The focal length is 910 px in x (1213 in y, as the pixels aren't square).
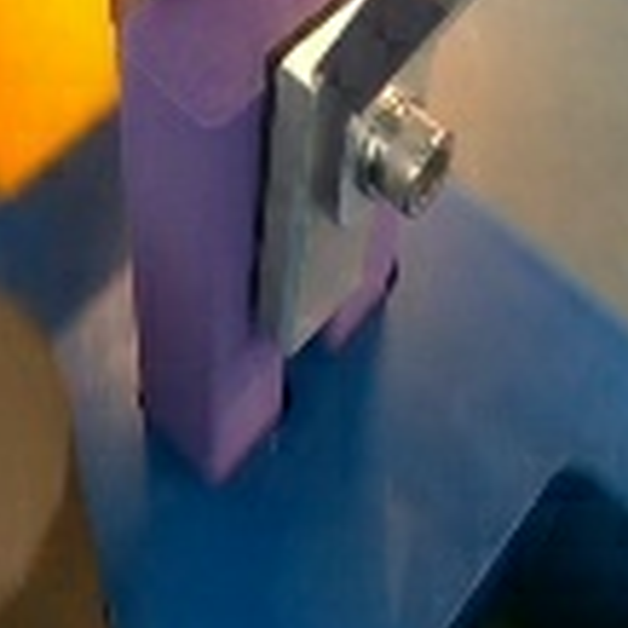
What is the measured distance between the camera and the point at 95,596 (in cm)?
12.8

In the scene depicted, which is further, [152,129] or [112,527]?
[112,527]

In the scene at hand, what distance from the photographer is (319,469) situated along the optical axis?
0.544 feet

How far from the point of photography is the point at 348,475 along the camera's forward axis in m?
0.166

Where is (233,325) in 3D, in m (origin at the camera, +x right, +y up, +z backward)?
(-0.013, -0.002, -0.146)

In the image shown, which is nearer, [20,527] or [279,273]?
[20,527]

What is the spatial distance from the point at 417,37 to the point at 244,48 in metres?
0.024

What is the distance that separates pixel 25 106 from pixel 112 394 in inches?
2.04

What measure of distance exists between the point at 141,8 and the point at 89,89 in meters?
0.074

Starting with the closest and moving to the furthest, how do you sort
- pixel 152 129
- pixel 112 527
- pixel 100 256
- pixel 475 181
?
pixel 152 129 → pixel 112 527 → pixel 100 256 → pixel 475 181

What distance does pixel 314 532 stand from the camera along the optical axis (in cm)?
16.0

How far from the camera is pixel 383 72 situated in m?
0.125

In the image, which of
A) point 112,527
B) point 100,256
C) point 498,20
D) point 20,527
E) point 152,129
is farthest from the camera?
point 498,20

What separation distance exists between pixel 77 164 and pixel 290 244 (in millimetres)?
83

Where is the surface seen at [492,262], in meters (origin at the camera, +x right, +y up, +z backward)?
(0.036, 0.008, -0.194)

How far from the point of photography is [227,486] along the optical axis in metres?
0.163

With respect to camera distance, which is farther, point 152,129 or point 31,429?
point 152,129

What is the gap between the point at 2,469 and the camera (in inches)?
4.06

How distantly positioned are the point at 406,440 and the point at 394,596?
0.080ft

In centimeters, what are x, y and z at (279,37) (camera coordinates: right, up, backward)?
(-0.5, 2.9, -13.0)

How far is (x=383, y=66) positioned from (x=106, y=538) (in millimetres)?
77

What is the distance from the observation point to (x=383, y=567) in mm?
158

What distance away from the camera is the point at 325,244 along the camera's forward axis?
0.139 m
